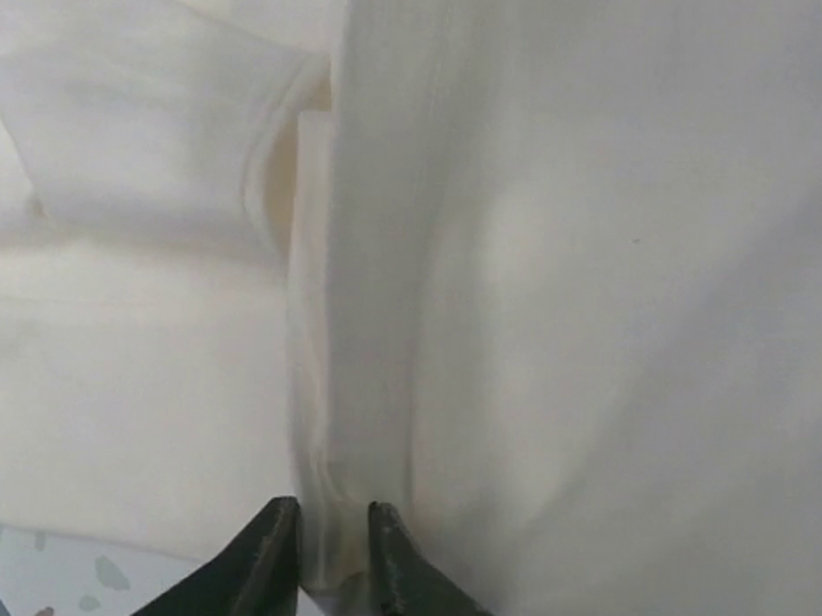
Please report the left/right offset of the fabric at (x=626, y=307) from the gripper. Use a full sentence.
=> The TCP must translate sideways to align with the fabric at (x=626, y=307), by 6.3cm to the right.
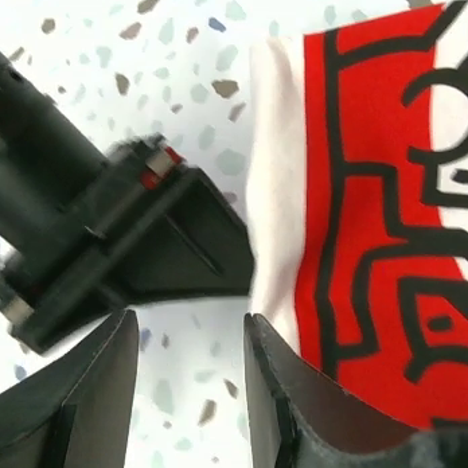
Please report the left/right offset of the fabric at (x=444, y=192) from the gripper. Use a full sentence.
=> The TCP must translate sideways to align with the fabric at (x=444, y=192), by 10.2cm to the right.
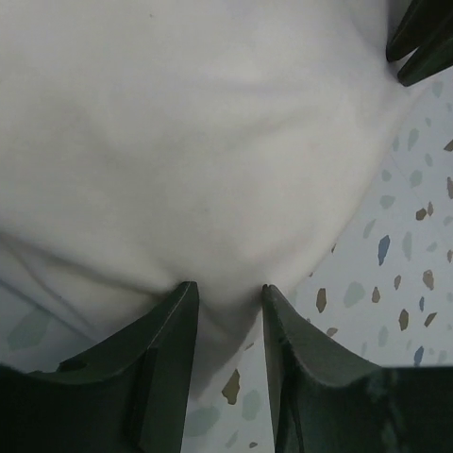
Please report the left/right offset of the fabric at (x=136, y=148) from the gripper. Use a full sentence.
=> The TCP must translate sideways to align with the fabric at (x=136, y=148), by 3.1cm to the left.
